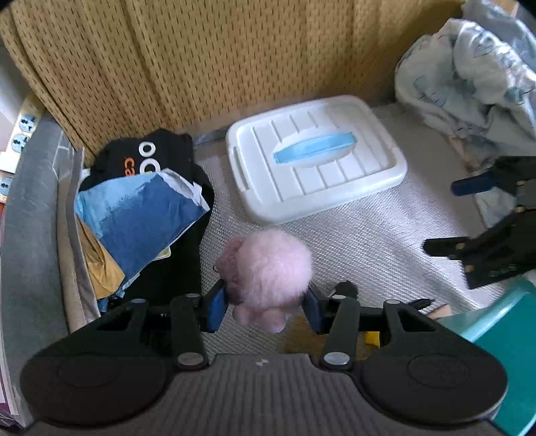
Which is smaller in real life, the fluffy pink plush toy or the white lid?
Answer: fluffy pink plush toy
Does the woven headboard at pixel (114, 68) lie farther from the camera than the fluffy pink plush toy, or closer to it?
Answer: farther
Up or down in the image: which way must the fluffy pink plush toy move to reach the white lid?
Answer: up
What horizontal direction, left or right, takes the woven headboard at pixel (114, 68) to the fluffy pink plush toy in this picture?
Answer: right
In the photo, is the white lid further right or further left than the woven headboard at pixel (114, 68)?
Answer: right
Is the white lid closer to the camera than the fluffy pink plush toy? Answer closer if so, farther if not.
Answer: farther
Toward the woven headboard at pixel (114, 68) in the image: is the fluffy pink plush toy moved up or down?
Answer: up
